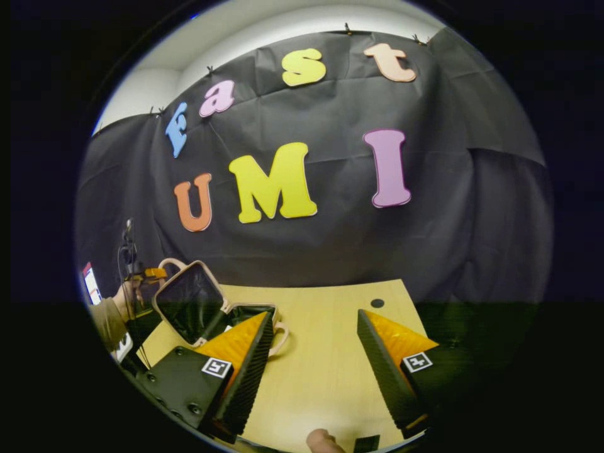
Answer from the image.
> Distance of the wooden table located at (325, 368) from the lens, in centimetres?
It's 45.9 centimeters away.
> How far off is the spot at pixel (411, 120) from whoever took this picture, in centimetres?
About 62.9 centimeters.
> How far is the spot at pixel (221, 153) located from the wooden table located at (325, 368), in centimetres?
roughly 98.2 centimeters
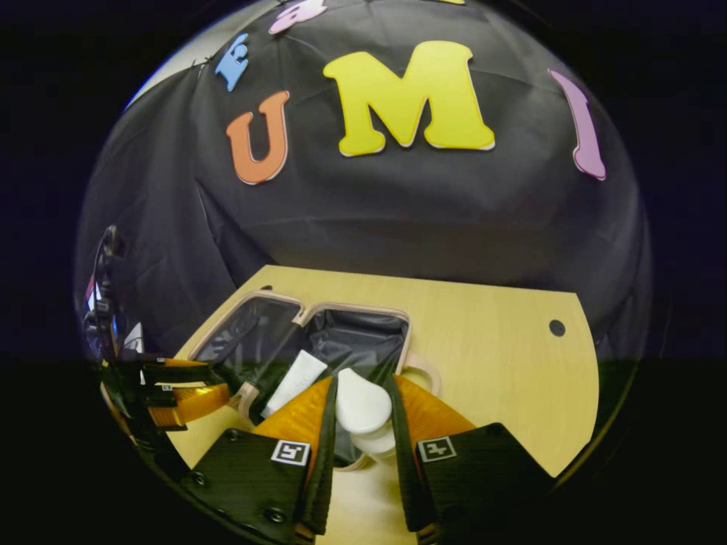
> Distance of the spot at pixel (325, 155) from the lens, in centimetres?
It's 56.1 centimeters away.
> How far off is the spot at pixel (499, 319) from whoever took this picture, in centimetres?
About 46.1 centimeters.
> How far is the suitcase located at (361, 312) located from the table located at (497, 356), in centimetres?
roughly 27.3 centimeters
